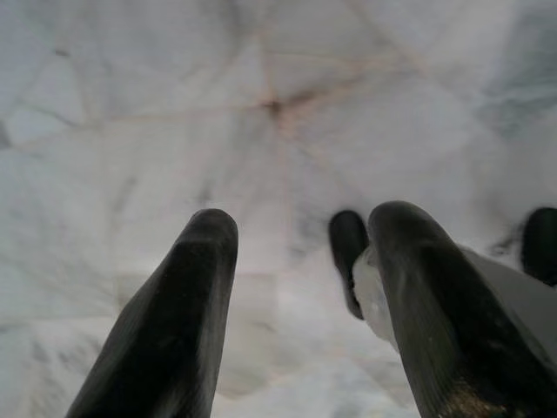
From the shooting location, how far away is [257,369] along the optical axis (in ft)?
2.255

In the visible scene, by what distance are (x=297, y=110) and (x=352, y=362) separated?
477 millimetres

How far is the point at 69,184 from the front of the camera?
2.465 feet

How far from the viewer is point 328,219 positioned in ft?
2.135

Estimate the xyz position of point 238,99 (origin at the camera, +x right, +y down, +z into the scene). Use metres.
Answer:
(-0.079, -0.203, 0.667)

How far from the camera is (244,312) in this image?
2.241 feet

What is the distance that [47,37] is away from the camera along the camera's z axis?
79.7 cm

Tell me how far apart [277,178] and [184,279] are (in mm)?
597

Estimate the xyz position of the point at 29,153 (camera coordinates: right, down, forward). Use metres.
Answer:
(-0.557, -0.120, 0.783)

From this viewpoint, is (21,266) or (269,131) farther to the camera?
(21,266)

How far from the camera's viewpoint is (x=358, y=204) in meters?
0.641

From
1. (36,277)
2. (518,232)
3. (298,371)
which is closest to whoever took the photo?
(518,232)

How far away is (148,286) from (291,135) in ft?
1.988

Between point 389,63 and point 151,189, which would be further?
point 151,189

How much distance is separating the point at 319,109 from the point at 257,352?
47.2 cm

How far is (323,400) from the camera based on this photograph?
0.674m

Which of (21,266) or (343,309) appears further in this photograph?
(21,266)

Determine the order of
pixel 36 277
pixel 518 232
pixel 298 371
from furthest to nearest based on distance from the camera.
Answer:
1. pixel 36 277
2. pixel 298 371
3. pixel 518 232

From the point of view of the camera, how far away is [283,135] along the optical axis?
654 mm

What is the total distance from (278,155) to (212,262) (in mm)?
596

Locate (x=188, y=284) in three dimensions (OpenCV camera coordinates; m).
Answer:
(-0.017, 0.014, 0.064)

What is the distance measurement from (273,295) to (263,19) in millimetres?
514

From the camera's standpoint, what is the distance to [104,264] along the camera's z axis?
2.406 ft
